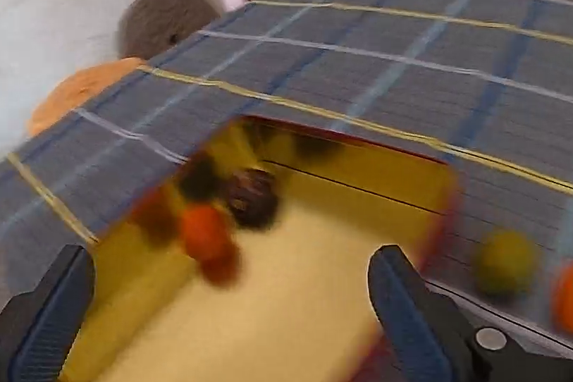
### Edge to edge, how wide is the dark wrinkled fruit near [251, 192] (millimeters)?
37mm

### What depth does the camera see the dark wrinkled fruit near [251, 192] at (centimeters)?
29.4cm

